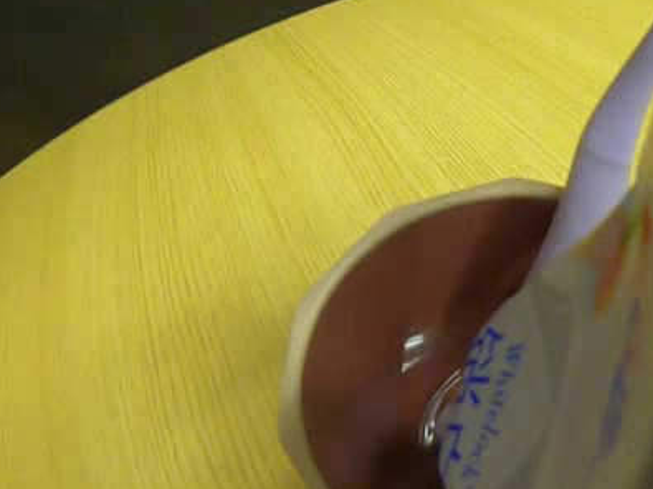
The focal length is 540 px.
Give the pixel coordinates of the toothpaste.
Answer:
(562,410)

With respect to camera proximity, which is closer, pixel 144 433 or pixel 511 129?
pixel 144 433

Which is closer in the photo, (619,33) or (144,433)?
(144,433)

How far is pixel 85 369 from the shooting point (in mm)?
259

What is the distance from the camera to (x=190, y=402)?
8.73 inches

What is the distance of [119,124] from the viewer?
1.383 ft

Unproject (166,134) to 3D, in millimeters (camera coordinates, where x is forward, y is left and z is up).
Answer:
(380, 125, 93)

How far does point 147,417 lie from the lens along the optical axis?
0.224m

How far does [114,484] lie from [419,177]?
222 mm

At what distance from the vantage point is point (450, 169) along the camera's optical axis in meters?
0.262

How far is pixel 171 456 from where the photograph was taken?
0.678 ft

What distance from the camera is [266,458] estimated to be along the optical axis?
0.193 meters

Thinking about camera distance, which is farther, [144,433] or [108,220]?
[108,220]

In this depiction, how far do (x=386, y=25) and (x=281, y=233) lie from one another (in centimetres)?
23.5

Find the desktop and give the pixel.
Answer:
[100,278]

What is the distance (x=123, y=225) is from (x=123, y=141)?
113 mm

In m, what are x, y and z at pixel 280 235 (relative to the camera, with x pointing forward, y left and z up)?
(0.268, 0.024, 0.006)

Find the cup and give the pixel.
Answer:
(364, 377)

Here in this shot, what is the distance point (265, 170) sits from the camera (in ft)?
1.008

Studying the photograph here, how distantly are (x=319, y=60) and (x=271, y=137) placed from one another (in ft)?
0.325
